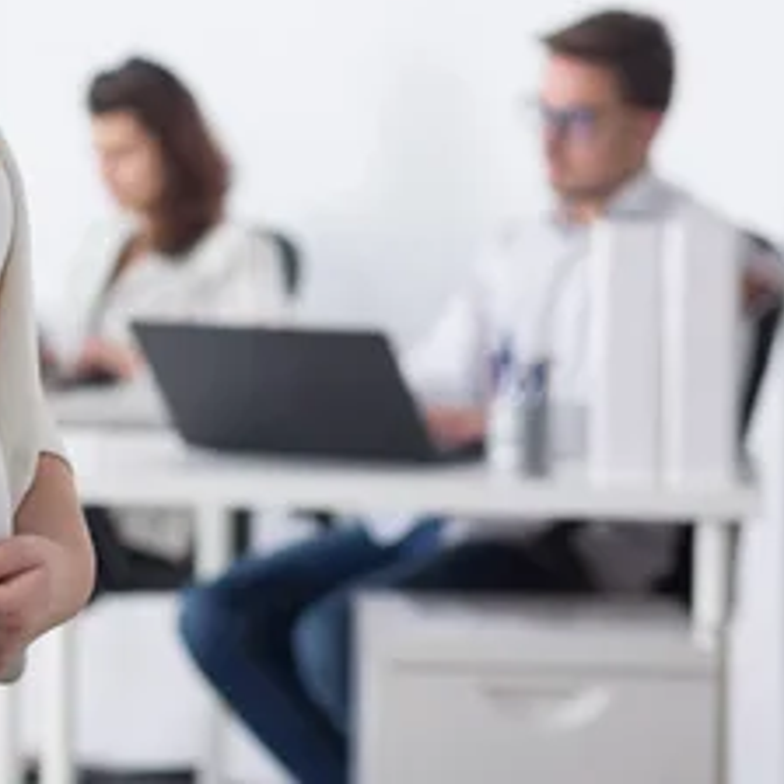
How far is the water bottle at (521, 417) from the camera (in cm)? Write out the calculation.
Edge pixels: (517, 360), (517, 476)
True size ~ 14.0 cm
Size in pixels = 476 - 360 = 116 px
Focal length ~ 5210 px
Depth = focal length * true size / size in pixels = 5210 * 14.0 / 116 = 628.8 cm
